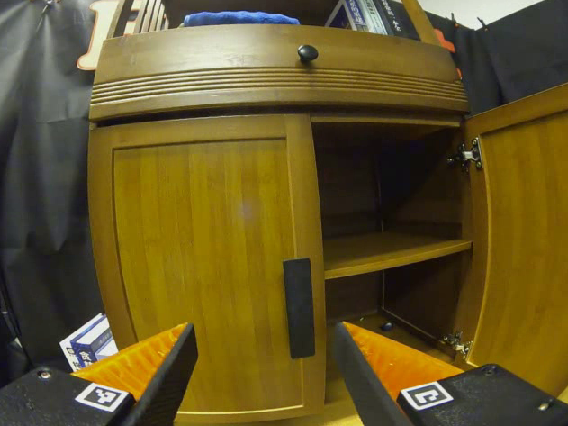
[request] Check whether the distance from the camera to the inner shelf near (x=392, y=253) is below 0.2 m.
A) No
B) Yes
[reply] A)
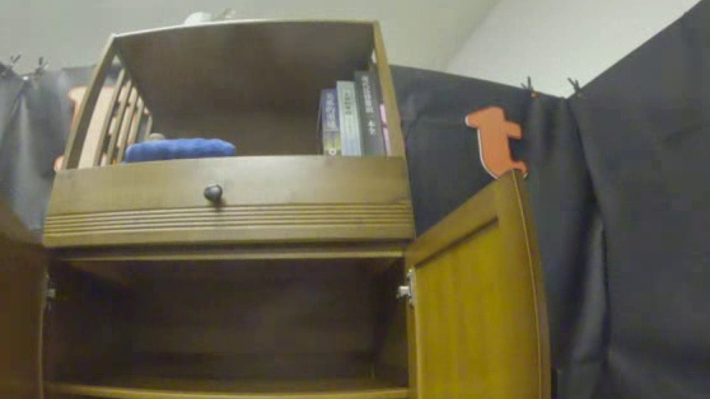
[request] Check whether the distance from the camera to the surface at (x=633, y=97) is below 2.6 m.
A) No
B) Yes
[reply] B)
